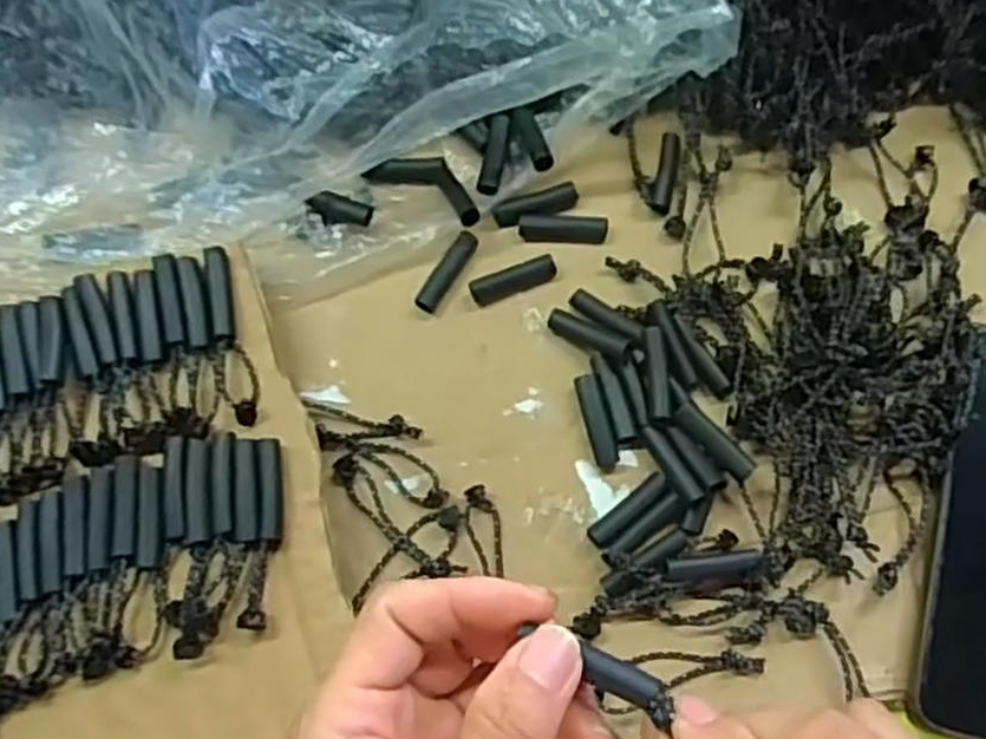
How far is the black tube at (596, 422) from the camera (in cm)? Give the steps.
Endpoints: (584, 374), (611, 473)
Real size: about 4.1 cm
Size in pixels = sqrt((611 - 584)^2 + (473 - 374)^2) = 103 px
Focal length: about 910 px
Distance = focal length * real size / size in pixels = 910 * 4.1 / 103 = 36.2 cm
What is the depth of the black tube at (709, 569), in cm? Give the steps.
Endpoints: (664, 575), (767, 566)
Real size: about 3.9 cm
Size in pixels = sqrt((767 - 664)^2 + (575 - 566)^2) = 103 px
Distance = focal length * real size / size in pixels = 910 * 3.9 / 103 = 34.5 cm
